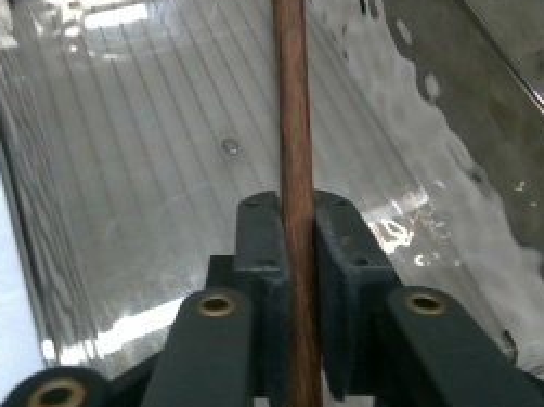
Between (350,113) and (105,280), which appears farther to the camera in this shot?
(350,113)

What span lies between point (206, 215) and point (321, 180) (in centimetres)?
5.3

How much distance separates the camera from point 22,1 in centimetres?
22.9

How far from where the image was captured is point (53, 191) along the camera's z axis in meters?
0.187

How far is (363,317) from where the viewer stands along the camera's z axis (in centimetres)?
7.5

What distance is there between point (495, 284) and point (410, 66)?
9.4cm

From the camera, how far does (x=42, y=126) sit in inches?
7.88

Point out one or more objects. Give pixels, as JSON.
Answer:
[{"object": "chopstick", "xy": [291, 68]}]

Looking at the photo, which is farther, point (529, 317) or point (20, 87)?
point (20, 87)

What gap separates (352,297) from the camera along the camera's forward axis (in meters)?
0.075

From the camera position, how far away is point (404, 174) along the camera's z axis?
0.216 m

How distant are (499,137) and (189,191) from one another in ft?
0.391

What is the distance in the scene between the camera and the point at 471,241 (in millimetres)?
193

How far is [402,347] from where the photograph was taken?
0.207 feet

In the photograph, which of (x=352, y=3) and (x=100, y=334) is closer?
(x=100, y=334)

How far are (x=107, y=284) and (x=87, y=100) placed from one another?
8.7cm

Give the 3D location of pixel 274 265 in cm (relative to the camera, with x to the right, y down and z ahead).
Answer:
(0.0, 1.0, 7.8)

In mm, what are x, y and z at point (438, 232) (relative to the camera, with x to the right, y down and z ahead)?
(72, 13, 206)
